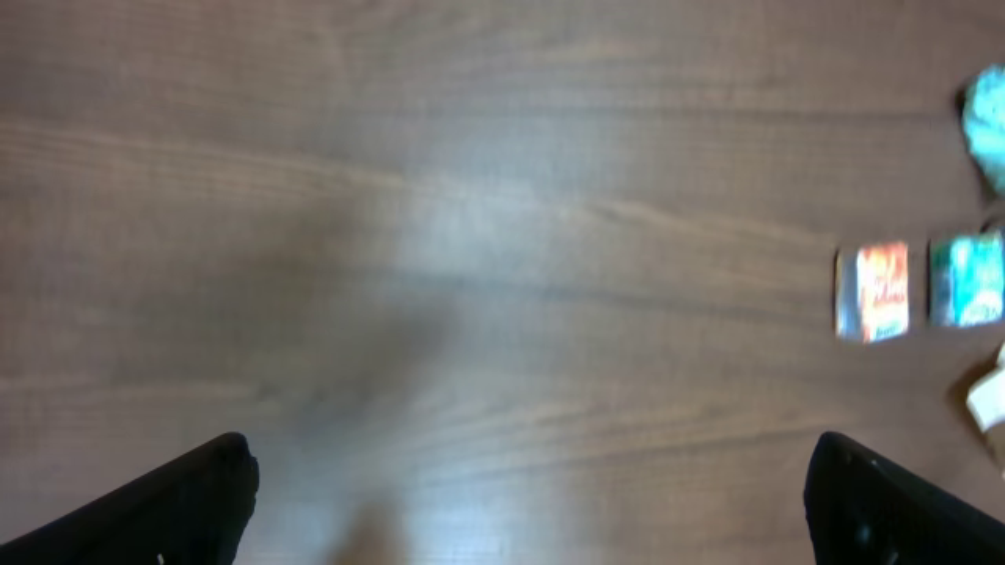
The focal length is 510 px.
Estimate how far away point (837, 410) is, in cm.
45.9
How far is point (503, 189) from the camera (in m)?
0.384
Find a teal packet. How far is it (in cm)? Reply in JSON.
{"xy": [968, 256], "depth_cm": 44.1}
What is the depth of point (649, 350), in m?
0.417
